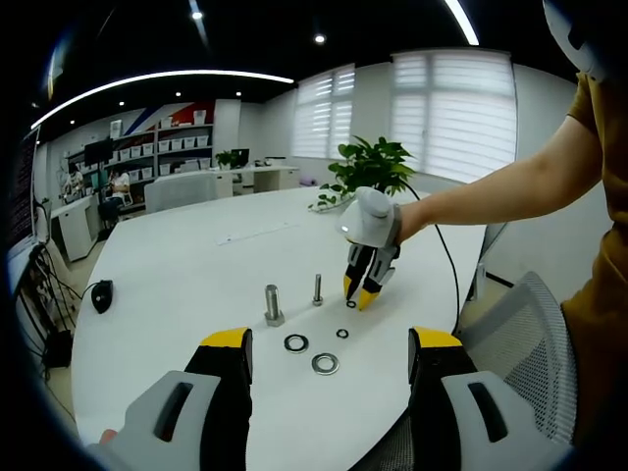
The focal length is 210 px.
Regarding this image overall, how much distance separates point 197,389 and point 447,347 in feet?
0.357

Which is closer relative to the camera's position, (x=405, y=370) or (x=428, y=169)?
(x=405, y=370)

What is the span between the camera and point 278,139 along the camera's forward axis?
167.63 inches

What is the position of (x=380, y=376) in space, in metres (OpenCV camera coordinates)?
(0.075, 0.180, 0.226)

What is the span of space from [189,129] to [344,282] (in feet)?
15.654

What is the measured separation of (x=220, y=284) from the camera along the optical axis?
0.382 m

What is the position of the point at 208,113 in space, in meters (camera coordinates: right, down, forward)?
(-2.595, -2.869, 3.520)

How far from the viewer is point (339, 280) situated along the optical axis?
0.435 metres

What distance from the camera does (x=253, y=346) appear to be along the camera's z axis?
0.846 ft

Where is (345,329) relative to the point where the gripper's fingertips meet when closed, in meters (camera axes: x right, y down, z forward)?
(0.032, 0.082, 0.192)

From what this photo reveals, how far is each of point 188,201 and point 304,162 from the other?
119.23 inches

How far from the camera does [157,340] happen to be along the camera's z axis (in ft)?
0.723

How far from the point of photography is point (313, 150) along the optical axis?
11.498 ft

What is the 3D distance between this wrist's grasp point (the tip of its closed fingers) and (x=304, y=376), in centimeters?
16.0

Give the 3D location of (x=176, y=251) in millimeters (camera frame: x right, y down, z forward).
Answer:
(-413, 31, 477)

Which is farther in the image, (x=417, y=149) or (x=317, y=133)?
(x=317, y=133)

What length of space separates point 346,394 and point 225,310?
23.9 cm

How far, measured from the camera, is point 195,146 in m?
3.502

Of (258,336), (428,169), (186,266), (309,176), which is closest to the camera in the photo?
(258,336)

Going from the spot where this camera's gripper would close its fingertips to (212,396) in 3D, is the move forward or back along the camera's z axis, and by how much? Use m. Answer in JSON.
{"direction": "back", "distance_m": 0.067}

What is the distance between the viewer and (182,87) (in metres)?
2.774

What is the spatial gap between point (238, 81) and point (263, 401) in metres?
5.258

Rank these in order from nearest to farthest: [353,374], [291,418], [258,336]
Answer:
[291,418]
[353,374]
[258,336]

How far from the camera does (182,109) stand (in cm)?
306.2

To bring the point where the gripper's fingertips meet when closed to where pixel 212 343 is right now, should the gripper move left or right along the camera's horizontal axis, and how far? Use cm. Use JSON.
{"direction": "left", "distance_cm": 5.9}

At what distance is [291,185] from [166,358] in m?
3.072

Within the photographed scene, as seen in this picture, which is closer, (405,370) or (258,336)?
(405,370)
